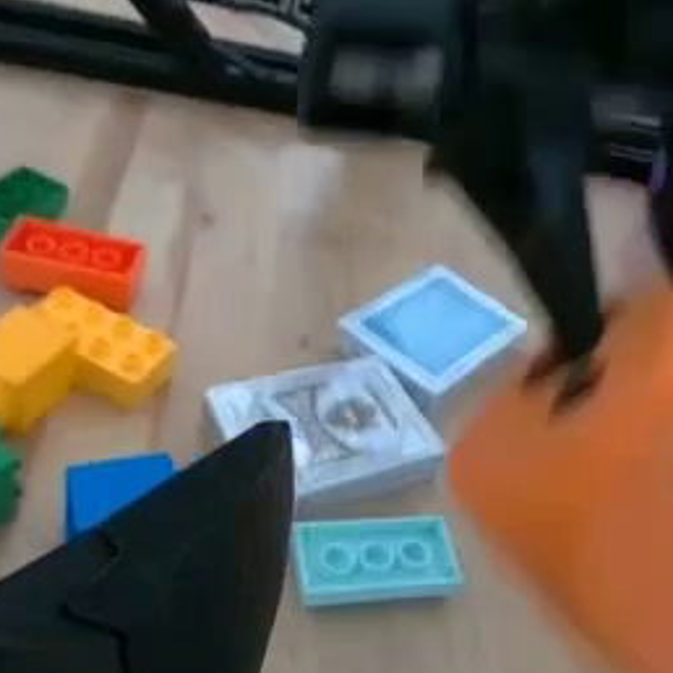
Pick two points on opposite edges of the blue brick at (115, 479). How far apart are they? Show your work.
Actual size ≈ 4.0 cm
Opposite edges: (66, 504), (167, 454)
Apparent size = √((167 − 66)² + (504 − 454)²) = 113 px
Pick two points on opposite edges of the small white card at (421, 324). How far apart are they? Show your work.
Actual size ≈ 6.8 cm
Opposite edges: (381, 294), (481, 369)
Apparent size = √((481 − 381)² + (369 − 294)²) = 125 px
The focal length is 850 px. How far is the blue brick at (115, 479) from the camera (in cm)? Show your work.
Distance from the camera = focal length × actual size ÷ apparent size = 850 × 4.0 ÷ 113 = 30.1 cm
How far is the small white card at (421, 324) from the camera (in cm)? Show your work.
Distance from the camera = focal length × actual size ÷ apparent size = 850 × 6.8 ÷ 125 = 46.2 cm
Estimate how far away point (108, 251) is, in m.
0.419
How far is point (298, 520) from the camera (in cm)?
34.8
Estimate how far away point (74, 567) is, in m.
0.066
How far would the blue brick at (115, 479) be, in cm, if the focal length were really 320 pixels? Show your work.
Distance from the camera = focal length × actual size ÷ apparent size = 320 × 4.0 ÷ 113 = 11.3 cm
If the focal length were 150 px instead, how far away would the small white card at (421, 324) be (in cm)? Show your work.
Distance from the camera = focal length × actual size ÷ apparent size = 150 × 6.8 ÷ 125 = 8.2 cm
